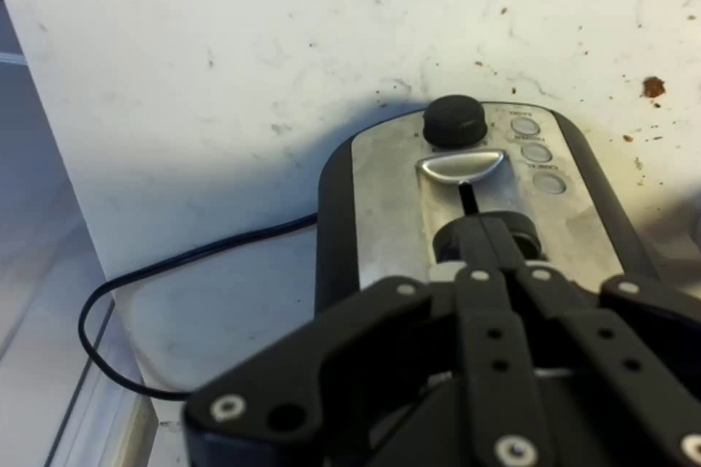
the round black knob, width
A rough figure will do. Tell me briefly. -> The real width of the round black knob is roughly 0.03 m.
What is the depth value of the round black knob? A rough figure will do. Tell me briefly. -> The range from the camera to the round black knob is 0.23 m.
